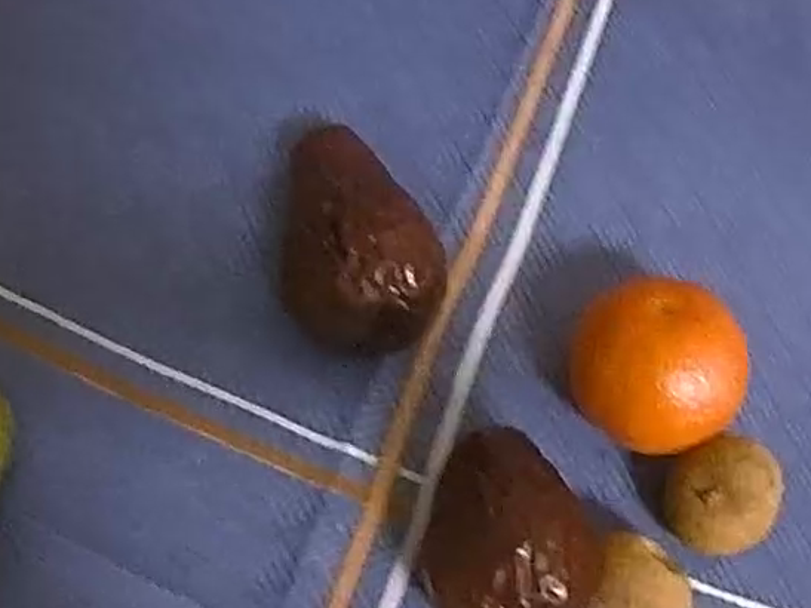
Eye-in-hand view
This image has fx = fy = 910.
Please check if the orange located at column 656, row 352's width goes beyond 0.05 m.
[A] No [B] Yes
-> [A]
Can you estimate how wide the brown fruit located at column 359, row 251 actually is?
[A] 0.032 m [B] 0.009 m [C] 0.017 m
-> [A]
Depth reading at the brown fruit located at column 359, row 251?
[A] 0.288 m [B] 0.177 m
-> [B]
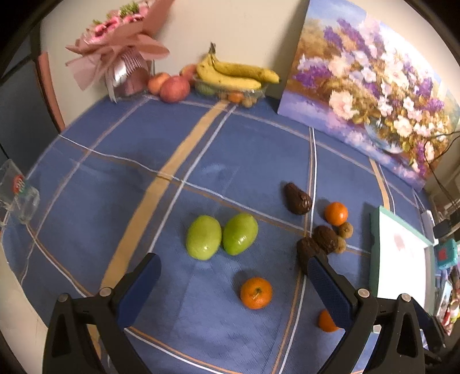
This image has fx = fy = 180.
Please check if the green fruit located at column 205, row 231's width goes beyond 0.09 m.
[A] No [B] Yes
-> [A]
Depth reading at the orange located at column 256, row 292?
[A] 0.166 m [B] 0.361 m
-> [A]
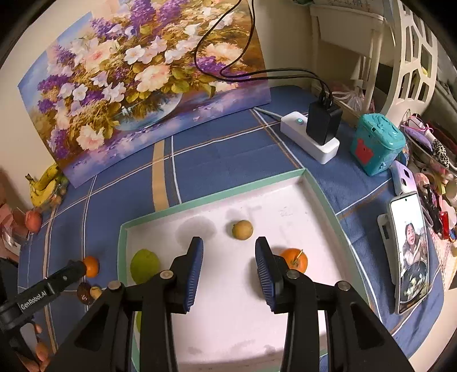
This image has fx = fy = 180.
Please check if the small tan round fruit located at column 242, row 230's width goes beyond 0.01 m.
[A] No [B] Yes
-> [B]
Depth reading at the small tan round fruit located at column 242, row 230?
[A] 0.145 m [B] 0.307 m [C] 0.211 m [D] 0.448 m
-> [C]
